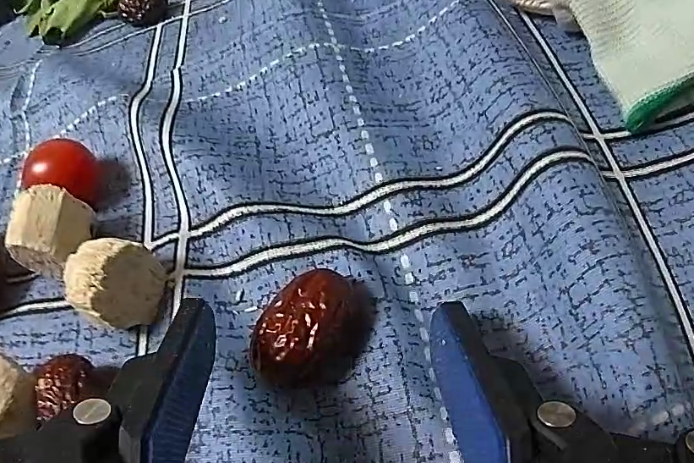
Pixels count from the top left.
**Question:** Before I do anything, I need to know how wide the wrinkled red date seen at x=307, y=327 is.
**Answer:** 2.7 cm

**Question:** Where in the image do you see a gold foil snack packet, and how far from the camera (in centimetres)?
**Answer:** no gold foil snack packet in view

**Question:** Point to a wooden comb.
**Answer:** not visible

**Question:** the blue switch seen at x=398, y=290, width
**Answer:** not visible

